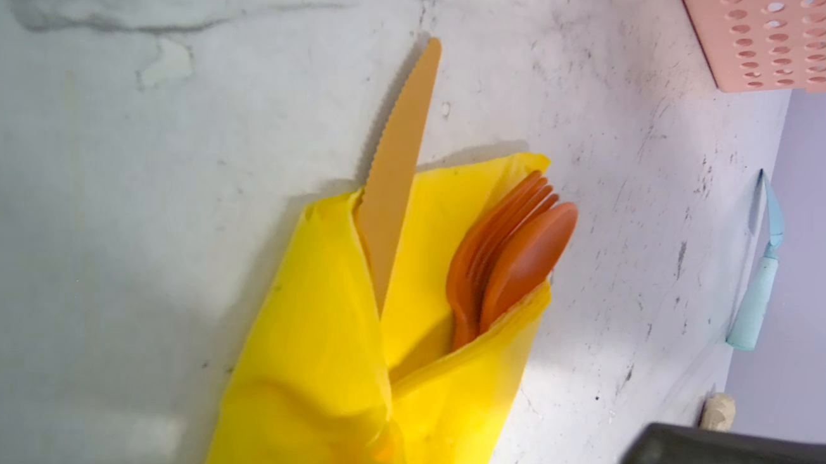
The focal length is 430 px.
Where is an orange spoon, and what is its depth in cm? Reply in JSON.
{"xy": [530, 256], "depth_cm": 13.2}
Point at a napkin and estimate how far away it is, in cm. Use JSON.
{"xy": [307, 433], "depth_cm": 8.8}
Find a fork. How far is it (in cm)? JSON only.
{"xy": [492, 237], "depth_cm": 13.1}
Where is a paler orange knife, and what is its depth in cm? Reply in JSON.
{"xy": [399, 158], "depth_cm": 10.9}
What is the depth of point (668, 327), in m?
0.323
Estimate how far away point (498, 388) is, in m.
0.131
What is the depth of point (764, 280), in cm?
48.8
